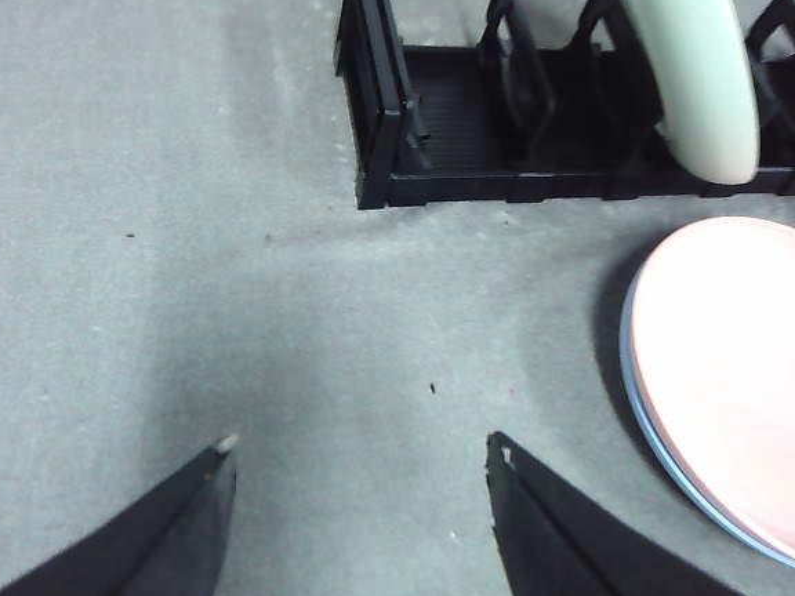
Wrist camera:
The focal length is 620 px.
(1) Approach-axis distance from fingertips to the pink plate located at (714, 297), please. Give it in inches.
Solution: 10.0
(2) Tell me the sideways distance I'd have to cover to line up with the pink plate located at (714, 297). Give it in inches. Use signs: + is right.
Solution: 8.3
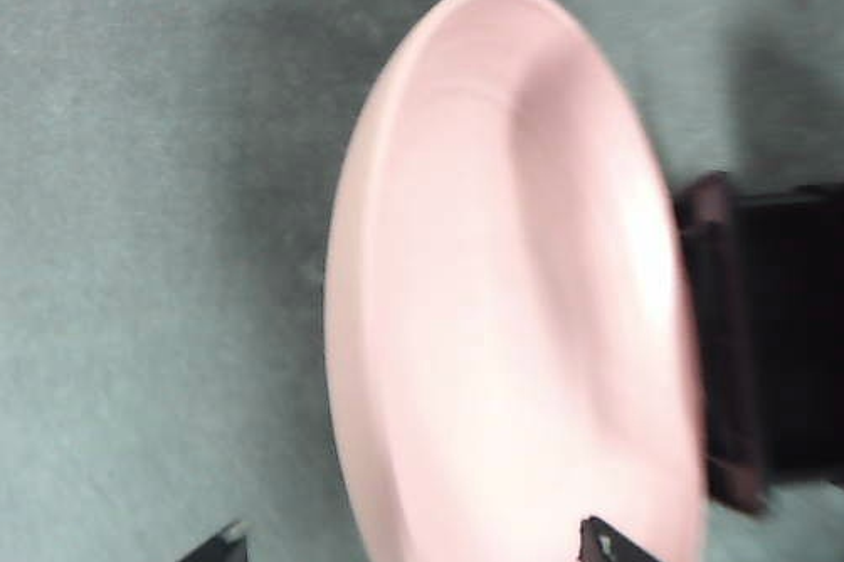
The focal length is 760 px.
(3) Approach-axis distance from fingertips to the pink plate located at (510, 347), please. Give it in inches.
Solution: 5.5
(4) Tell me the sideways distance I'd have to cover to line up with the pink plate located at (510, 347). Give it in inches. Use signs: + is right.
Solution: 1.2
